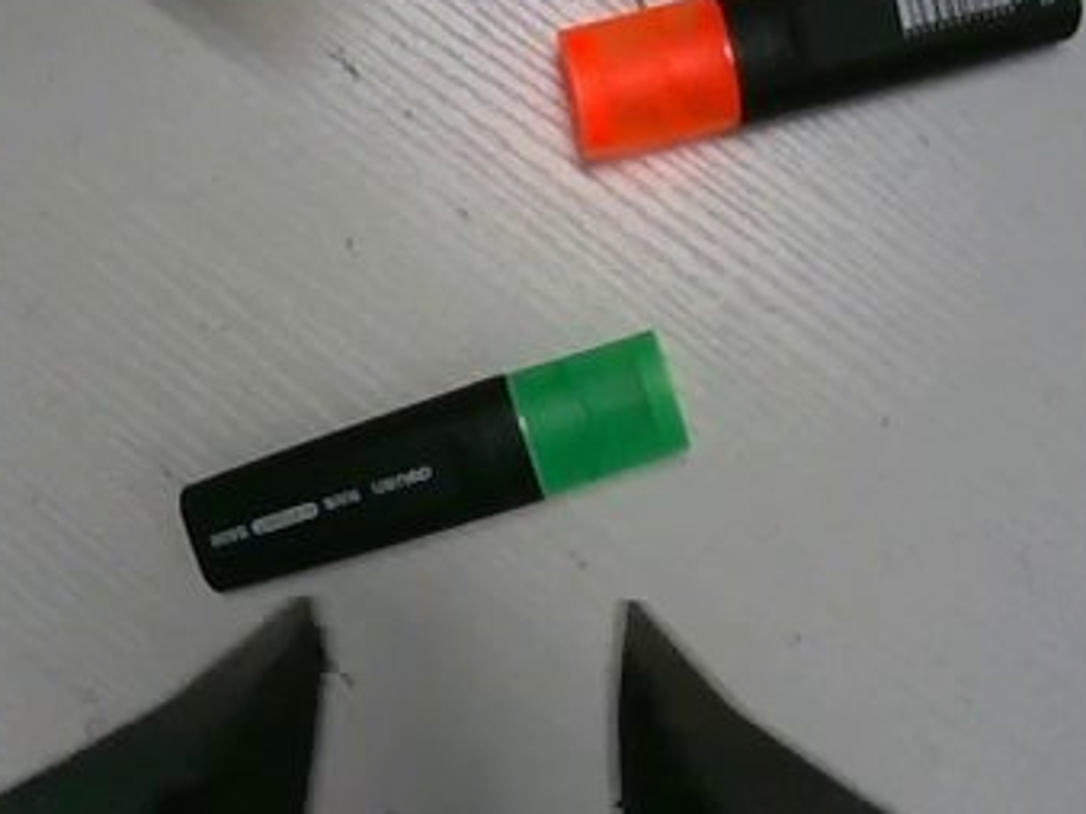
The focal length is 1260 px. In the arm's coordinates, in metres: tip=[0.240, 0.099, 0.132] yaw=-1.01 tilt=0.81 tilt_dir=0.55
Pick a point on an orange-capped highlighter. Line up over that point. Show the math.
Orange-capped highlighter: at (744, 52)
Where the gripper would land: (483, 528)
Gap right in the image ≈ 0.051 m
Gap up in the image ≈ 0.096 m
Image right, in the arm's axes = (cos(yaw), sin(yaw)) = (cos(-1.01), sin(-1.01)) = (0.532, -0.847)
Image up, in the arm's axes = (-sin(yaw), cos(yaw)) = (0.847, 0.532)
Move = gap right × image right + gap up × image up = 0.051 × (0.532, -0.847) + 0.096 × (0.847, 0.532) = (0.108, 0.008) m
Target = tip + move = (0.240, 0.099) + (0.108, 0.008) = (0.348, 0.107) m
Distance to move = √(0.108² + 0.008²) = 0.108 m
Lined up before the move (within 0.02 m)? 0.108 ≥ 0.02, so no
